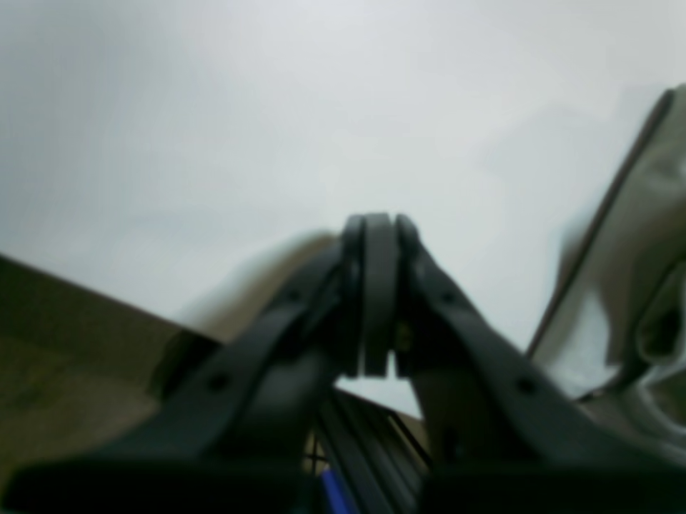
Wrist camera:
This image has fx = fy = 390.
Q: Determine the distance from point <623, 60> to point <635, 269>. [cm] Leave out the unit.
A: 9.5
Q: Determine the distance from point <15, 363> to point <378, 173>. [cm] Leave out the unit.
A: 90.9
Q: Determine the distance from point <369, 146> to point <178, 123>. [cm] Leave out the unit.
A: 5.4
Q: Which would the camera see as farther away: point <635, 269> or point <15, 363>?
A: point <15, 363>
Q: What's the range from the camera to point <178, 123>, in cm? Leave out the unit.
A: 10.2
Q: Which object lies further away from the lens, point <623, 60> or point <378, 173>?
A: point <623, 60>
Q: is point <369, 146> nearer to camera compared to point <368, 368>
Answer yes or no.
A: No.
